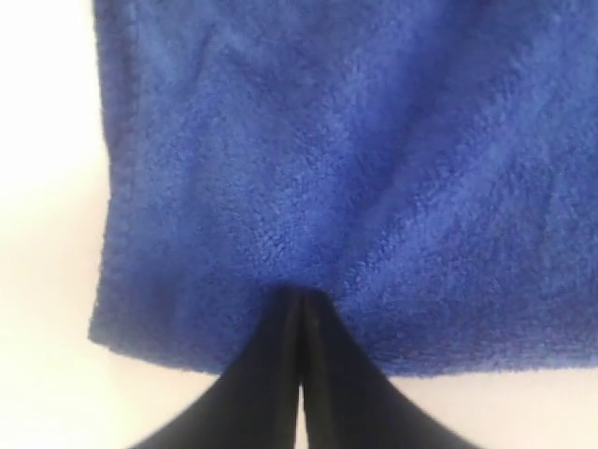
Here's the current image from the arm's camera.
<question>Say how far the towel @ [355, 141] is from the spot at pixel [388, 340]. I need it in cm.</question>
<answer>Approximately 4.9 cm.</answer>
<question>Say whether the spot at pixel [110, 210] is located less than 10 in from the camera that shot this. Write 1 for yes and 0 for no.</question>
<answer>1</answer>
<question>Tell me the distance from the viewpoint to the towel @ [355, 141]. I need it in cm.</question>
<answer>Looks like 11.1 cm.</answer>
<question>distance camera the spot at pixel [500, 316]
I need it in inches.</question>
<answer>It's about 4.3 in away.</answer>
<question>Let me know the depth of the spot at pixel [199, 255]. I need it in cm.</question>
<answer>The spot at pixel [199, 255] sits about 11.8 cm away.</answer>
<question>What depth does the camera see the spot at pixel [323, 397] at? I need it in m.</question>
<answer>Estimated at 0.073 m.</answer>
